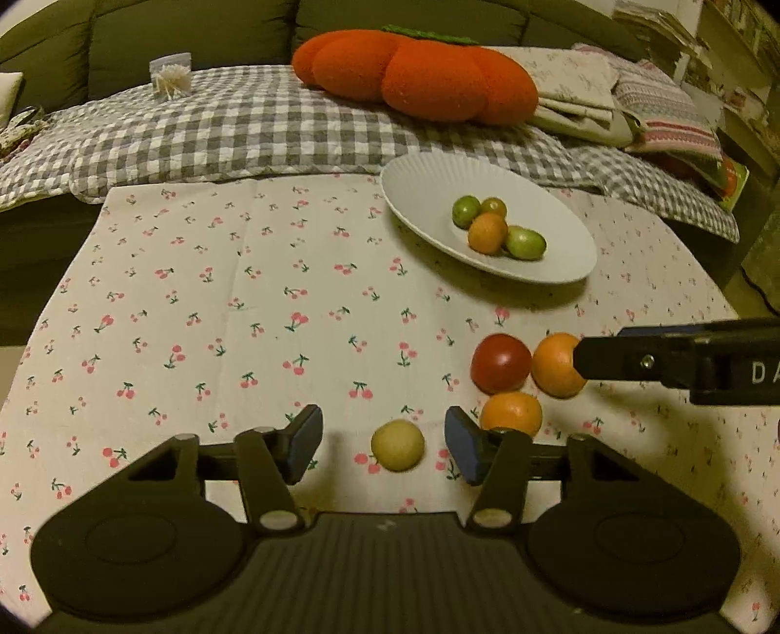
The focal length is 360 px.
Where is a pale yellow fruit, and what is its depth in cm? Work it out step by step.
Position in the image: (398, 445)
Endpoints: (375, 458), (423, 434)
Size in the image = sqrt((423 - 375)^2 + (458 - 434)^2) = 54 px
Real size ≈ 2.7 cm
Depth = focal length * real size / size in the image = 360 * 2.7 / 54 = 18.0 cm
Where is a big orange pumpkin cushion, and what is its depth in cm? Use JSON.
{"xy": [419, 73], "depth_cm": 33.9}
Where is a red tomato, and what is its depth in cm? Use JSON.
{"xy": [501, 364], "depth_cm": 20.6}
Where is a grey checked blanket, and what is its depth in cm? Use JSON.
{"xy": [234, 127], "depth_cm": 34.4}
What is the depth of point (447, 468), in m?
0.186
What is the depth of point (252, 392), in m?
0.201
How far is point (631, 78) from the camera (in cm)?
51.1
